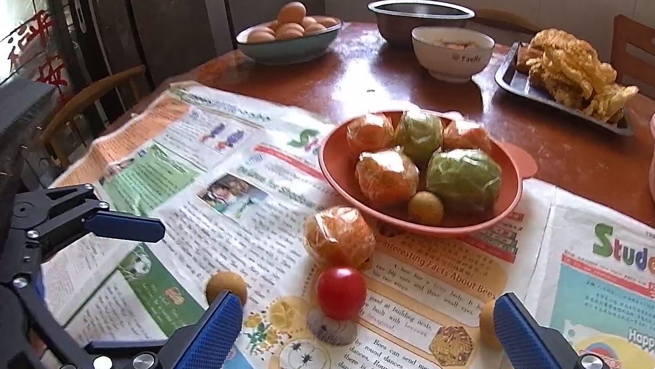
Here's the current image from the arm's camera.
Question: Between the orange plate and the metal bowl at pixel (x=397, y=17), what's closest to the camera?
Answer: orange plate

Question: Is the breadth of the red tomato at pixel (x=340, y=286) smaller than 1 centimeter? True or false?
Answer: False.

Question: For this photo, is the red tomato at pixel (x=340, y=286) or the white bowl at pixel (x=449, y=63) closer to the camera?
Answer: red tomato

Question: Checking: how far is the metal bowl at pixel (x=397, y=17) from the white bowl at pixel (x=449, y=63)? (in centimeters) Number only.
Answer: 15.1

